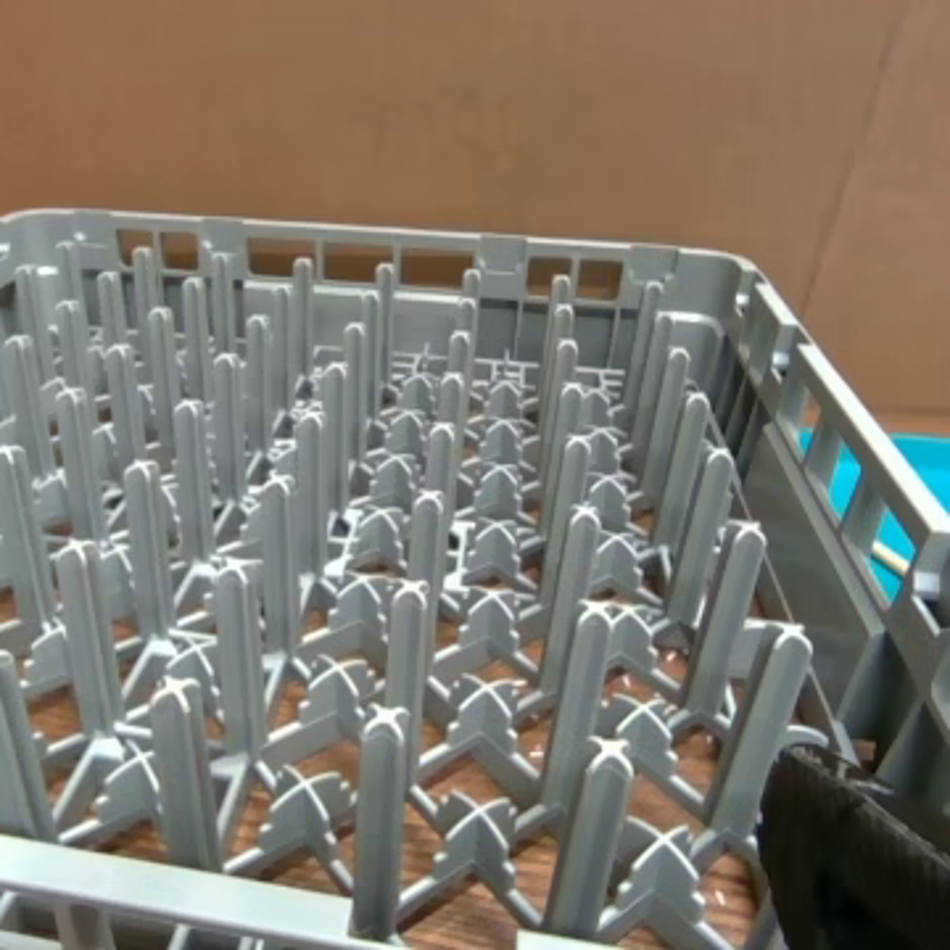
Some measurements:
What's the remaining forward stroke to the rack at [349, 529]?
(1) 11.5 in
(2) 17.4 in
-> 1
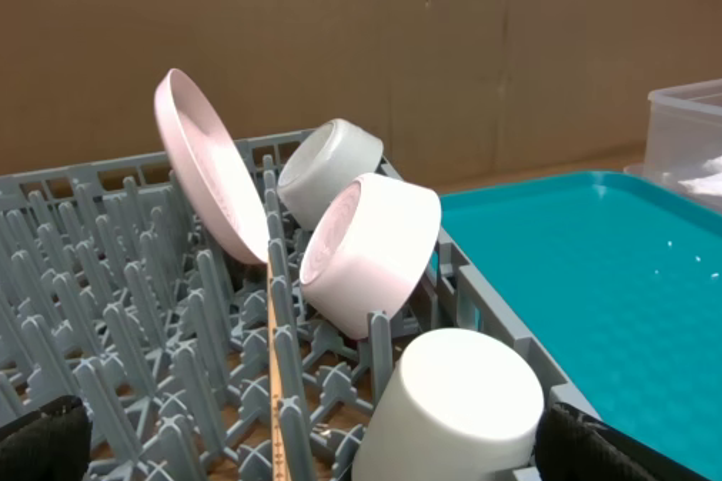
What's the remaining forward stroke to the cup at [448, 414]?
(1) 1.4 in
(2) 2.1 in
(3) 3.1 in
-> 2
